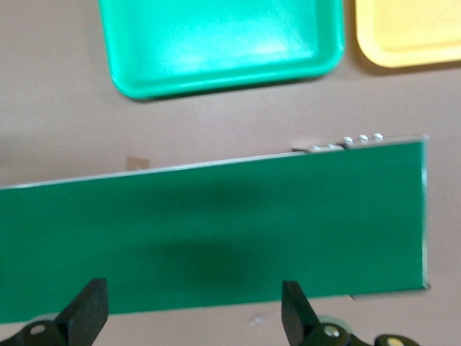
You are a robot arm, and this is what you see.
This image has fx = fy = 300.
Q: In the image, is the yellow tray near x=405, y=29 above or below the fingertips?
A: Above
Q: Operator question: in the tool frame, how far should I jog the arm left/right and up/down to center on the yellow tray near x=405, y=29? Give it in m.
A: Right: 0.219 meters and up: 0.205 meters
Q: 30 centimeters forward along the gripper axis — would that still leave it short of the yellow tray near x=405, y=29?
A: No
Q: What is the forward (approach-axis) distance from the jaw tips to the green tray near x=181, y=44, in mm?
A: 197 millimeters
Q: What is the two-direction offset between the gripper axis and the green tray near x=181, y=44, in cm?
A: Left: 2.8 centimeters and up: 19.3 centimeters
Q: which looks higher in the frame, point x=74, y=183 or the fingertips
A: Point x=74, y=183
